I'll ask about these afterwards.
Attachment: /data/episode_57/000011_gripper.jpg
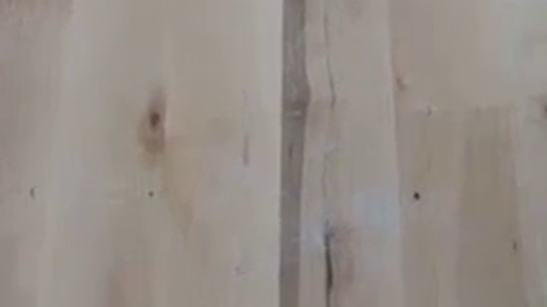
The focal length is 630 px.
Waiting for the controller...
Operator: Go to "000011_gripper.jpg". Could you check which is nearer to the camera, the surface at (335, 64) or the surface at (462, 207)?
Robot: the surface at (462, 207)
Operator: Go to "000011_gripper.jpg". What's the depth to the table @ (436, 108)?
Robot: roughly 0.238m
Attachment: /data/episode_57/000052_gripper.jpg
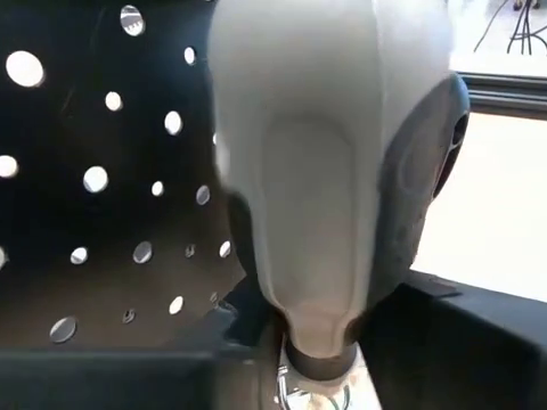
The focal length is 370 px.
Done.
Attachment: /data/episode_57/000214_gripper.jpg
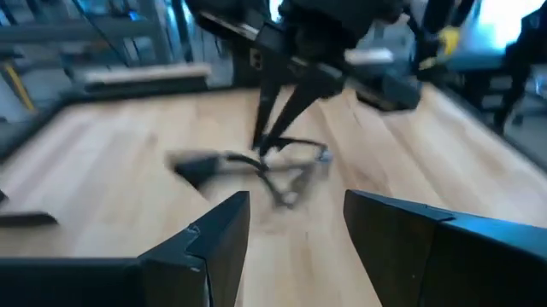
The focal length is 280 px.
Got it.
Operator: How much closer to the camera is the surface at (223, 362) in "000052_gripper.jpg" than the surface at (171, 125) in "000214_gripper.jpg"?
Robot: 0.432m
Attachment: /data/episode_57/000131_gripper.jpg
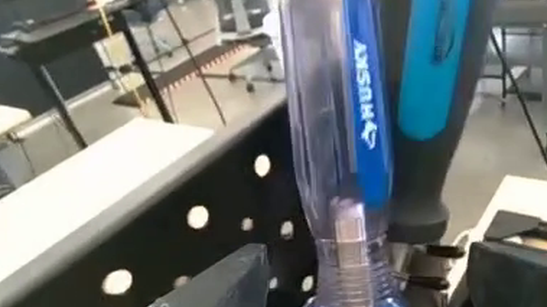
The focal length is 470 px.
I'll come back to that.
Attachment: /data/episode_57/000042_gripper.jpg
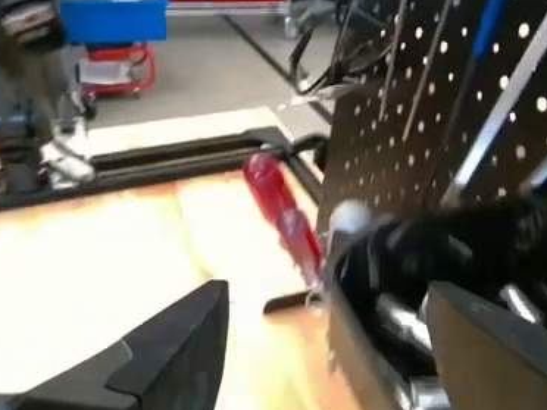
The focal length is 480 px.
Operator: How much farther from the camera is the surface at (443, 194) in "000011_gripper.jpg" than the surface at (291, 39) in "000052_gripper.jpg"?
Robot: 0.172m
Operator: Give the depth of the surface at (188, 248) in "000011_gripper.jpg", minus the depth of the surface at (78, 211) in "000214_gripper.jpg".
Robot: -0.091m
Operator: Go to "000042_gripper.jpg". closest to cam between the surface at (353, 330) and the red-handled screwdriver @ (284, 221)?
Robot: the surface at (353, 330)
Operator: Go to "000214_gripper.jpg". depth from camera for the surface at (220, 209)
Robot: roughly 0.085m
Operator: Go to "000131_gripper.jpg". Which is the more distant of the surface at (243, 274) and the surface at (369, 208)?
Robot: the surface at (369, 208)
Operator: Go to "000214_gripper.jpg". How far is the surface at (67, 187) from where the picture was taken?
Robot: roughly 0.363m
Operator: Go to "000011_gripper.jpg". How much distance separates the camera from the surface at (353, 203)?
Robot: roughly 0.230m
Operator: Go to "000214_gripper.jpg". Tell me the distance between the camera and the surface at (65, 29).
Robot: roughly 1.782m
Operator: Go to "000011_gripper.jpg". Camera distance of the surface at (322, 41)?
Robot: roughly 0.260m
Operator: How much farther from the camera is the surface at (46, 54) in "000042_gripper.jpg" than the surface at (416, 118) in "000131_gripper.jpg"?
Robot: 0.211m
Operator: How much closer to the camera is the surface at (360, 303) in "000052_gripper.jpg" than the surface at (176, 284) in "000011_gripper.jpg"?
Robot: 0.160m
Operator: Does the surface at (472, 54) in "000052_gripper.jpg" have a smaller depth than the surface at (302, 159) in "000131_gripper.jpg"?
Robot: no
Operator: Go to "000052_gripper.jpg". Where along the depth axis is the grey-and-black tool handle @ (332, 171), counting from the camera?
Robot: roughly 0.058m
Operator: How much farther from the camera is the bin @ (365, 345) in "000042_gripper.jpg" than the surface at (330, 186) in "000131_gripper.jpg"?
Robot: 0.030m
